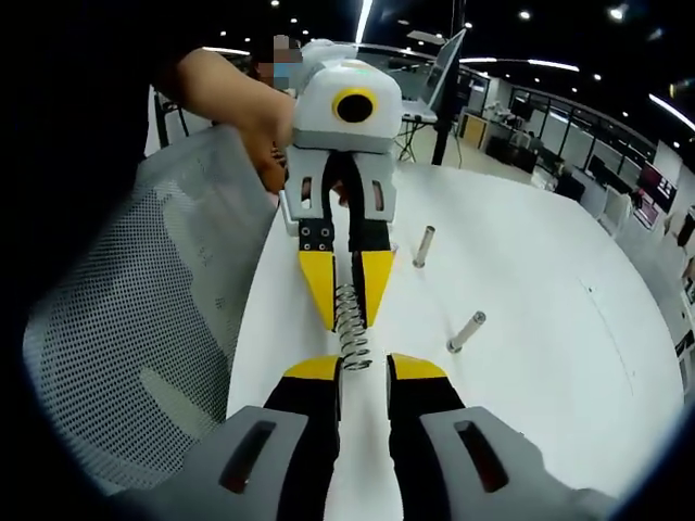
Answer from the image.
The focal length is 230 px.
- nearer of pixel 509,168 and pixel 523,256: pixel 523,256
- deeper of pixel 232,421 and pixel 415,180: pixel 415,180
- distance from camera to pixel 379,342 (meters): 0.211
- pixel 391,61 or pixel 490,378 in front: pixel 490,378
- distance from pixel 379,342 to pixel 391,61 (meters): 5.979
- pixel 490,378 / pixel 523,256 distance (meters): 0.260
- range pixel 509,168 to pixel 415,180 (meters): 4.711
